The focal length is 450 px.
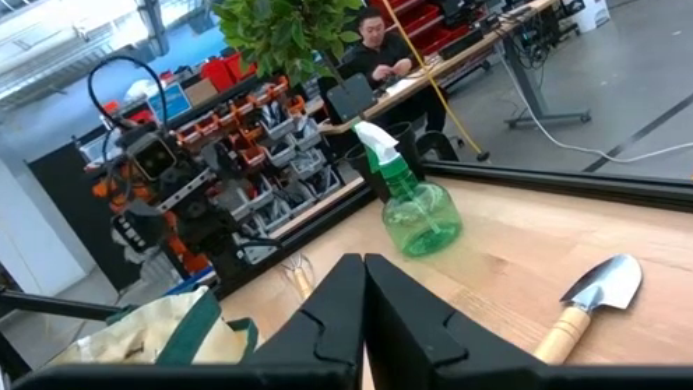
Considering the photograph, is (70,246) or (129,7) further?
(70,246)

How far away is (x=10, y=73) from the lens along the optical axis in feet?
13.029

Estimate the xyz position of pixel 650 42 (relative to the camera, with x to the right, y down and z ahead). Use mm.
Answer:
(2376, -1195, 3691)

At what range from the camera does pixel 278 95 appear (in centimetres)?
245.1

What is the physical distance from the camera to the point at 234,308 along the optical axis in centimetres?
68.1

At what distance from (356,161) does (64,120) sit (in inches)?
184.94

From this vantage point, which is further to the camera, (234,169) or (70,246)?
(70,246)

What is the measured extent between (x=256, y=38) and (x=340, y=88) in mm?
1804

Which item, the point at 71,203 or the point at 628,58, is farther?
the point at 71,203

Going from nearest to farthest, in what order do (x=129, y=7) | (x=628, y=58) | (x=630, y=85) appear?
1. (x=630, y=85)
2. (x=628, y=58)
3. (x=129, y=7)

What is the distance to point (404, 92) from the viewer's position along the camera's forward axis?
8.241ft

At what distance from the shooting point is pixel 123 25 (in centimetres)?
423.1

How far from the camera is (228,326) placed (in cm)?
34.5

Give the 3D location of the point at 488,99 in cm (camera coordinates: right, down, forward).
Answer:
(140.6, -94.8, 461.7)

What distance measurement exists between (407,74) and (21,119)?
3.911 meters

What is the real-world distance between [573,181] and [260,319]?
0.413 m

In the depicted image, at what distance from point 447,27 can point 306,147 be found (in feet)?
5.520

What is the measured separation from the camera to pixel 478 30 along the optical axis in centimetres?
282.8

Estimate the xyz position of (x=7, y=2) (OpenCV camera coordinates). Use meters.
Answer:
(-2.688, -1.531, 3.378)

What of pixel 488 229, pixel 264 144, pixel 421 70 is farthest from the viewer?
pixel 421 70

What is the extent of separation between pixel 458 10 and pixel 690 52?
1516mm

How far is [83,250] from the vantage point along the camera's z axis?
14.928ft

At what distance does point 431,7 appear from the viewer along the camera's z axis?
3608 mm
